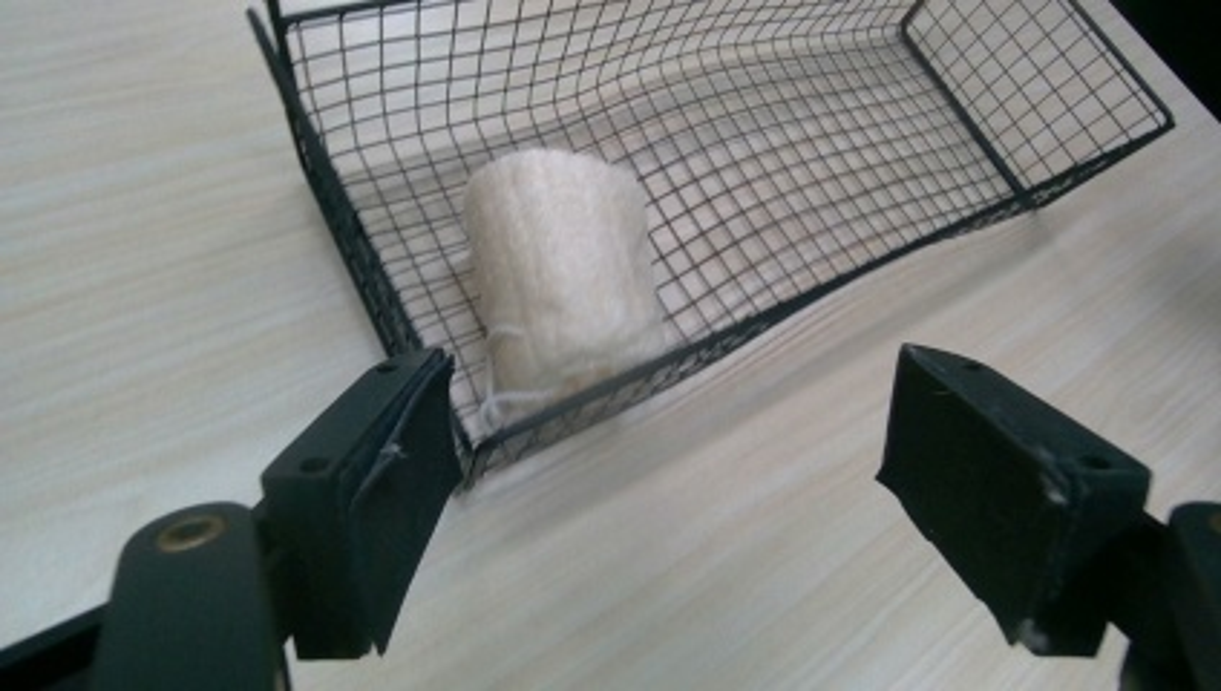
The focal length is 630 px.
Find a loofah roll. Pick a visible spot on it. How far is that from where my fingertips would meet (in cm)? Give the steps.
Where the fingertips would meet: at (664, 387), depth ~ 11.4 cm
Loofah roll: at (554, 205), depth ~ 20.2 cm
Forward = object depth - fingertip depth = 20.2 - 11.4 = 8.8 cm
Right of the fingertips ~ -2.8 cm
Down from the fingertips ~ -5.3 cm
Straight-line distance = sqrt(forward**2 + right**2 + down**2) = sqrt(8.8**2 + (-2.8)**2 + (-5.3)**2) = 10.6 cm
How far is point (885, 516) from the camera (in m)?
0.27
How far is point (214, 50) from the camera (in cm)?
25.7
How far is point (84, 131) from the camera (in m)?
0.23
